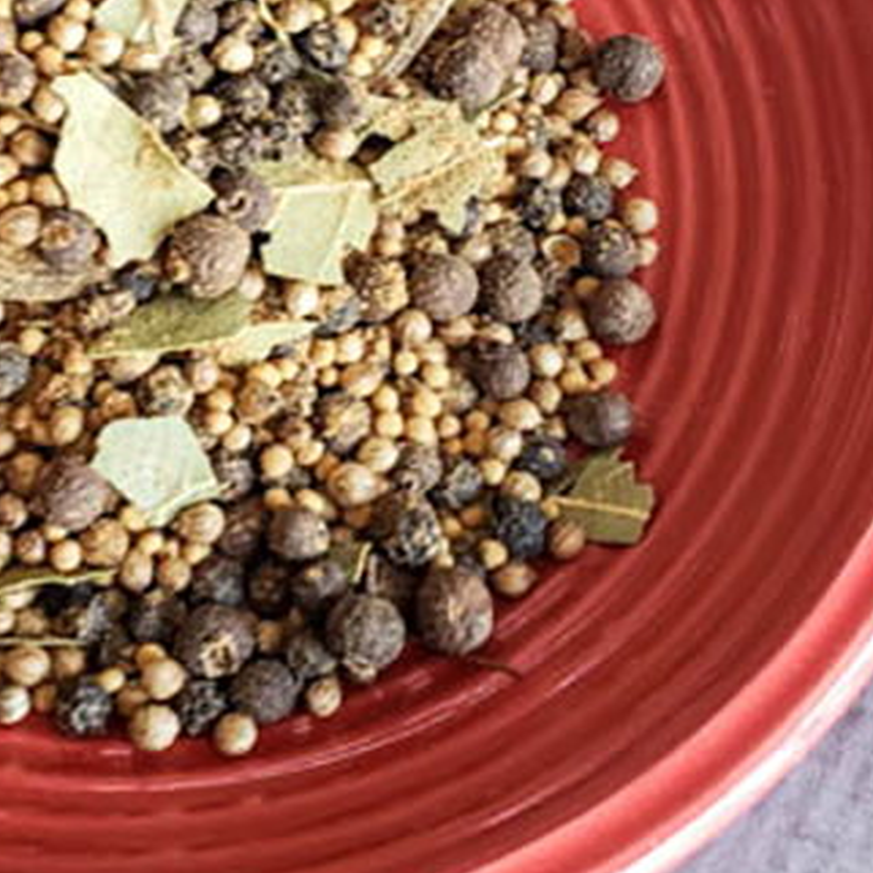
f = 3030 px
In the real scene, the green bay leaf fragment at (121, 172) and the spot at pixel (145, 523) are separated by 3.0 cm, point to point.
The distance separating the spot at pixel (148, 523) and the pile of spices on plate at (216, 257) is roughly 2.3 cm.
The distance from the spot at pixel (237, 452) to the spot at pixel (548, 534) is 2.7 cm.
The range from the camera to the green bay leaf fragment at (121, 172) is 25.5 cm.
